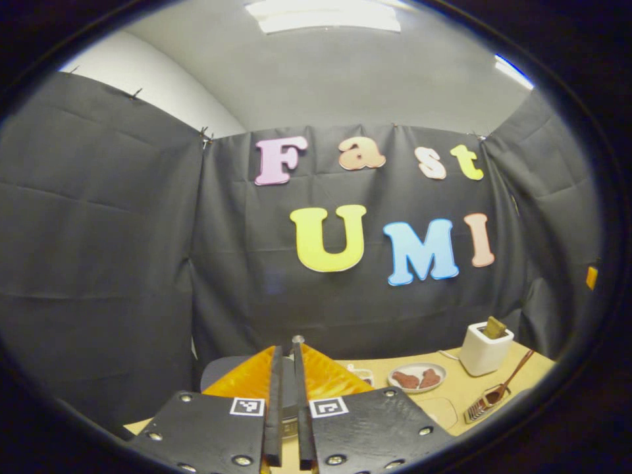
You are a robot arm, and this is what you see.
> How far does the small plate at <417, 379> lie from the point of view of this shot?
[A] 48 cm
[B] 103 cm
[A]
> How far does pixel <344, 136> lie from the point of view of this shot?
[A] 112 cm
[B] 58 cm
[A]
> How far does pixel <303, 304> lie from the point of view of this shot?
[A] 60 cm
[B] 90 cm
[B]
